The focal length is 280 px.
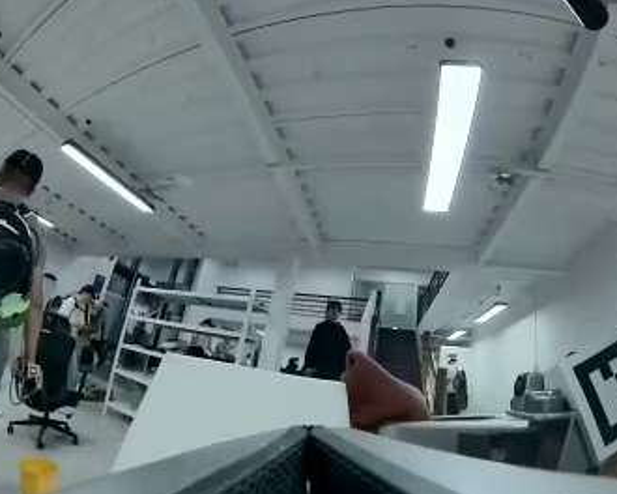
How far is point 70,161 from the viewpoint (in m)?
2.777

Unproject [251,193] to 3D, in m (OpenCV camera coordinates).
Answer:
(-0.624, -0.597, 3.096)

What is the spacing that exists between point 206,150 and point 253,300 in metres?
1.651

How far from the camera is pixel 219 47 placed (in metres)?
1.459

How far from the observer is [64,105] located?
2.061 metres

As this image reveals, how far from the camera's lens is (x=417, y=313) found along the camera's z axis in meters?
5.173

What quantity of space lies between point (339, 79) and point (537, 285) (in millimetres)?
3814

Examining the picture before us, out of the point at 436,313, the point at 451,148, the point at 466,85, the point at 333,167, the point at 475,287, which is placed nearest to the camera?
the point at 466,85

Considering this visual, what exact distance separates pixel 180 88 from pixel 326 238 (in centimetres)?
241.8

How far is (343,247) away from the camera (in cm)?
364.7

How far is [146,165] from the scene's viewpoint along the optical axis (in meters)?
2.854

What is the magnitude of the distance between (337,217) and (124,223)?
11.178 ft

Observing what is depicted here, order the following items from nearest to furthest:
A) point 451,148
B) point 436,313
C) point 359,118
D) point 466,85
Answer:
point 466,85 → point 451,148 → point 359,118 → point 436,313

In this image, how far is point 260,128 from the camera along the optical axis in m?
2.007

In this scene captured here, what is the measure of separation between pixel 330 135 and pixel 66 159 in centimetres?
309.3

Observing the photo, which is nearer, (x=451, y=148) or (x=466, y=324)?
(x=451, y=148)

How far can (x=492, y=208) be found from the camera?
8.263ft

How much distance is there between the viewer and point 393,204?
2.835m

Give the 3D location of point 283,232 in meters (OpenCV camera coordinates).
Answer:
(-0.338, -0.193, 3.800)

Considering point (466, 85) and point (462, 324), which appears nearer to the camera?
point (466, 85)

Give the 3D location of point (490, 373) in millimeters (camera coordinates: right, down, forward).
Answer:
(3256, 2127, 4158)

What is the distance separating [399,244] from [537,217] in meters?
1.586
